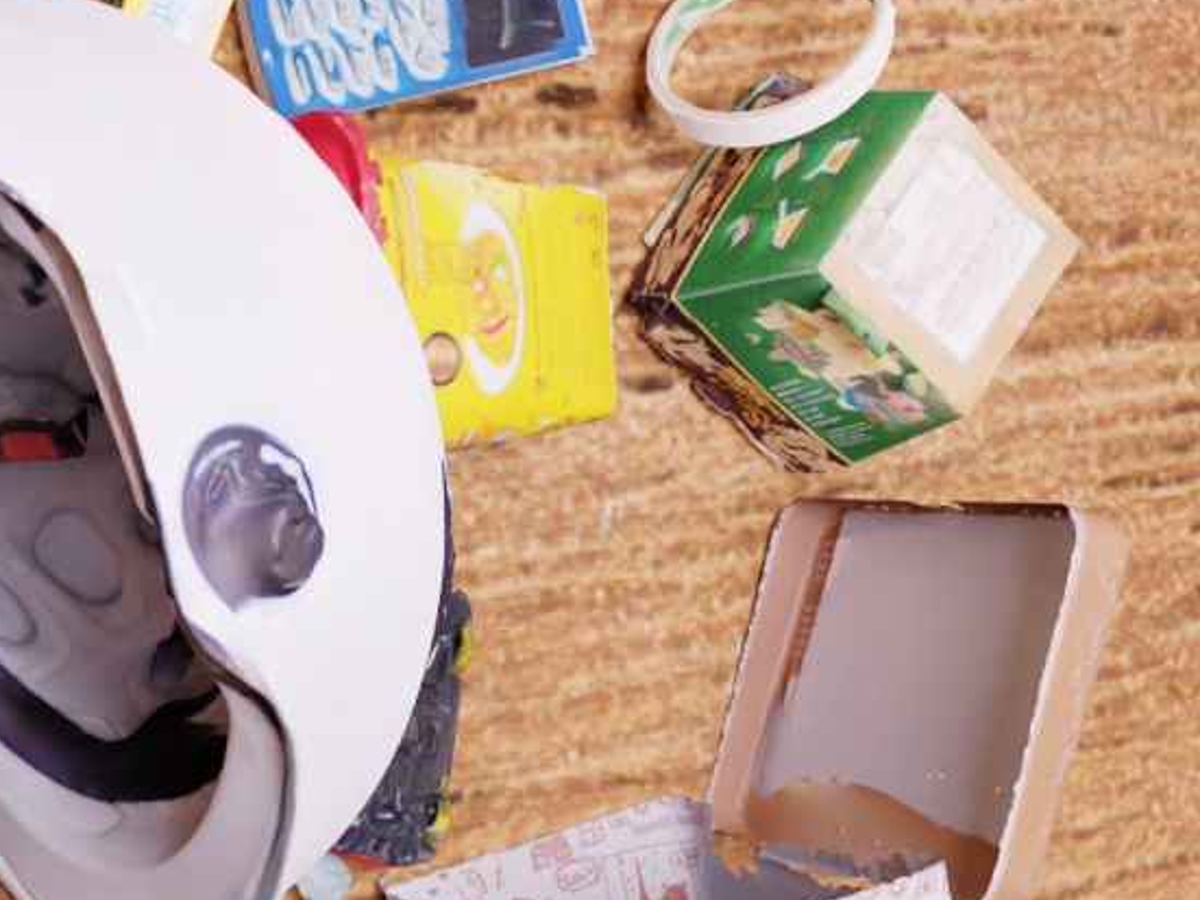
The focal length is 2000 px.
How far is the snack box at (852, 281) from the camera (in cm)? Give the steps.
Edge pixels: (696, 395), (972, 122)
Physical span ~ 13.7 cm
Span in pixels = sqrt((972 - 696)**2 + (395 - 122)**2) = 388 px
Distance from the camera = focal length * physical span / span in pixels = 2000 * 13.7 / 388 = 70.6 cm
